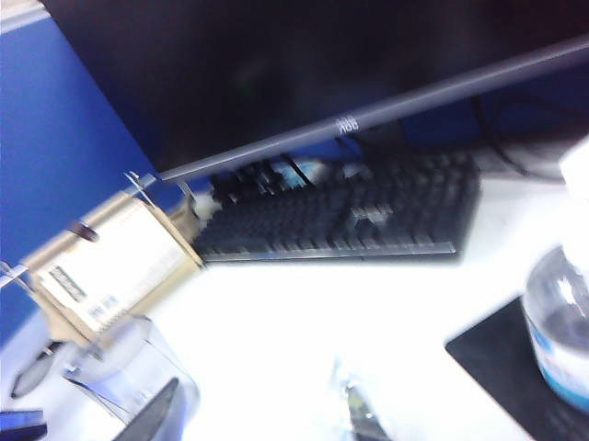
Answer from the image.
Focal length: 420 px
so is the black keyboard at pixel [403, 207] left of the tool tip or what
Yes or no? no
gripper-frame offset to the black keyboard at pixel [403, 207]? right 11.7 cm / down 14.9 cm / forward 34.2 cm
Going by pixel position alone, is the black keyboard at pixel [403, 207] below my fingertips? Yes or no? no
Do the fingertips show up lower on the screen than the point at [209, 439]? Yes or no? no
